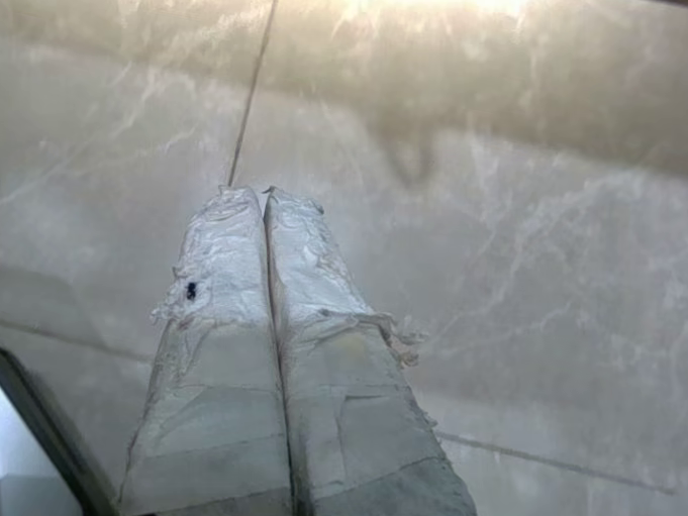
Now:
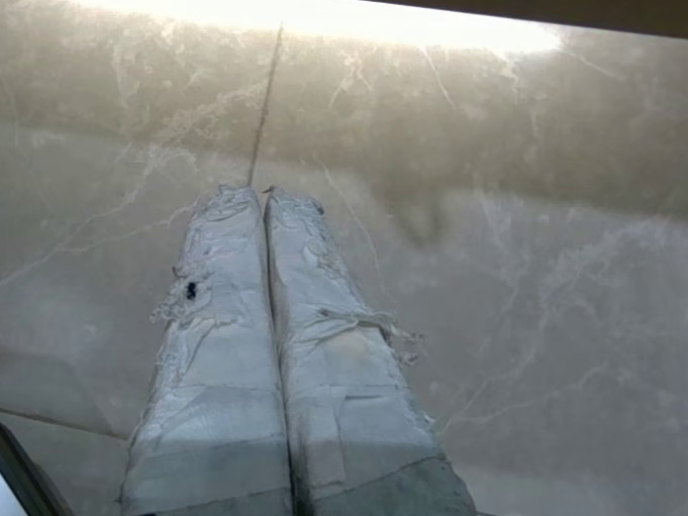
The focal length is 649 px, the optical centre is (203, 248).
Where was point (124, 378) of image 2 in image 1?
[119, 299]
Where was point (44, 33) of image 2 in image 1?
out of view
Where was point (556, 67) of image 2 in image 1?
[562, 7]
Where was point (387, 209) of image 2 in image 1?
[379, 147]
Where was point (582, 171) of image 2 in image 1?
[573, 118]
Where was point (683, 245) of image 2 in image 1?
[657, 198]
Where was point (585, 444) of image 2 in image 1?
[538, 378]
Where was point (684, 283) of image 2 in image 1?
[652, 234]
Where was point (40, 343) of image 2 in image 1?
[39, 262]
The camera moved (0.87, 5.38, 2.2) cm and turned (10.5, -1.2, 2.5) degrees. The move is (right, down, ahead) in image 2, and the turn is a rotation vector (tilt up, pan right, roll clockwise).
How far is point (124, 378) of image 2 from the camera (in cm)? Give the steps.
Same point in image 1: (119, 299)
Lens distortion: small
With the camera's turn undone = (119, 299) rotated by (-10.5, 1.2, -2.5) degrees = (135, 425)
Shift in y = 425 − 378 = 47 px
Pixels from centre = 425 − 248 = 177 px
Depth = (focal length × move down − pixels from centre × move ahead) ÷ shift = (649 × 5.38 − 177 × 2.2) ÷ 47 = (3491.62 − 389.4) ÷ 47 = 3102.22 ÷ 47 = 66.0 cm
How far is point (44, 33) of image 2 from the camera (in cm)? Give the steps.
Same point in image 1: out of view, so can't triangulate
Estimated depth ≈ 82.0 cm
